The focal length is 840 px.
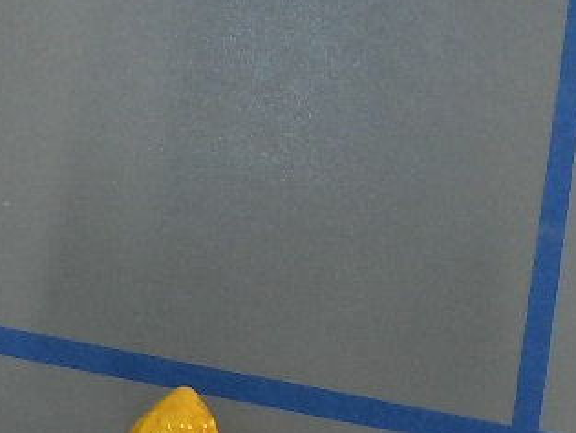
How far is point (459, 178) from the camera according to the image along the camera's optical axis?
32.1cm

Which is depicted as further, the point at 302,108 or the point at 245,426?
the point at 302,108

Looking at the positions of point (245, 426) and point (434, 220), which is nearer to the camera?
point (245, 426)

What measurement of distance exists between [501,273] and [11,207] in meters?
0.181

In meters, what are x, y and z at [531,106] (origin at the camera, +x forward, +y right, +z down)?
(0.330, 0.091, -0.041)

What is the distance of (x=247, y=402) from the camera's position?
297 mm

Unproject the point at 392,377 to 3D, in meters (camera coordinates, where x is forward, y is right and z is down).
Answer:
(0.304, 0.037, 0.058)

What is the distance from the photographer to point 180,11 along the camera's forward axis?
32.3cm

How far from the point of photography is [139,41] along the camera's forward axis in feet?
1.048

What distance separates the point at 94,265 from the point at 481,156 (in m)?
0.149

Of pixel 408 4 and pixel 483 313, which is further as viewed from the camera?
pixel 408 4

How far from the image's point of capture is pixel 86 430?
289mm

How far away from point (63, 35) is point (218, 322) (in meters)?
0.123

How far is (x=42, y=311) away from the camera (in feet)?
0.968

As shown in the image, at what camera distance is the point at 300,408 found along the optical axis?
29.8cm

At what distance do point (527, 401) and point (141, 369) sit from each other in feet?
0.456

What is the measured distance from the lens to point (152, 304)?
11.81 inches

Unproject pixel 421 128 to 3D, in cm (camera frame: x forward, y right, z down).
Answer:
(32.4, 5.0, -3.3)

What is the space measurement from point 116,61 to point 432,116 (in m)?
0.121

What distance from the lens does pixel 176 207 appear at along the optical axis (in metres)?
0.308
